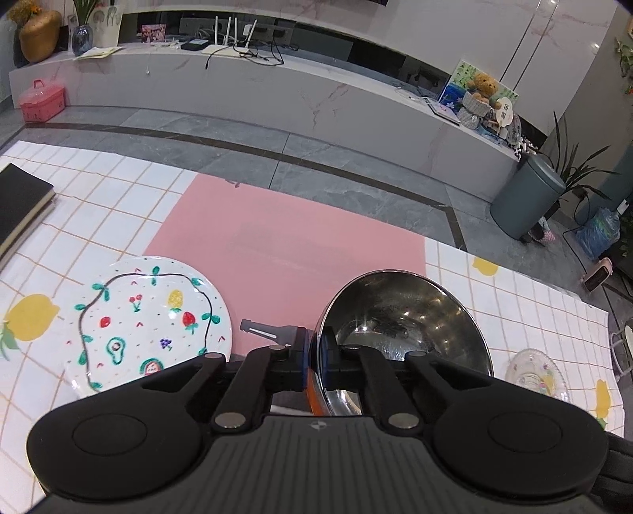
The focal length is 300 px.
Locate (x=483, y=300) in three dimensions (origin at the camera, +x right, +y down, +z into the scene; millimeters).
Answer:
(220, 48, 345)

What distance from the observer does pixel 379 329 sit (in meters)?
0.197

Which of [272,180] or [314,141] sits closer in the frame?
[272,180]

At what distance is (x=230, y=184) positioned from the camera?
1.141 ft

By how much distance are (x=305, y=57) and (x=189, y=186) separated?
125.7cm

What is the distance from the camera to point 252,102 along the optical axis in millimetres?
1145

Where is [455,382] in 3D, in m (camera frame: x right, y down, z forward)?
(0.043, 0.037, 0.080)

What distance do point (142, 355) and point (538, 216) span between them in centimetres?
159.0

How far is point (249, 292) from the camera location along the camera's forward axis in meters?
0.267

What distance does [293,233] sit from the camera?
32.5cm

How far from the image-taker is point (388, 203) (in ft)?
3.653

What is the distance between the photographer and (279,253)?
0.303m

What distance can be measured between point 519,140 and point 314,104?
111.9 cm

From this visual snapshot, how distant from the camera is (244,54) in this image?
1.017 m

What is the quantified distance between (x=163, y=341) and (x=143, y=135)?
1187 millimetres

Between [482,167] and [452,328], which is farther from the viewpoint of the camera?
[482,167]

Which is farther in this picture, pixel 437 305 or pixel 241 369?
pixel 437 305

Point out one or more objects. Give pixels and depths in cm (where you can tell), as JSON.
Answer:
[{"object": "pink mat", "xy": [276, 237], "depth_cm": 31.5}, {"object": "grey bin", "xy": [526, 201], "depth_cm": 113.4}, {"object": "checked tablecloth", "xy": [99, 221], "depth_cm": 26.3}, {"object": "black book", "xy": [19, 206]}, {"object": "steel bowl", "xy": [395, 312], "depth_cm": 20.1}]
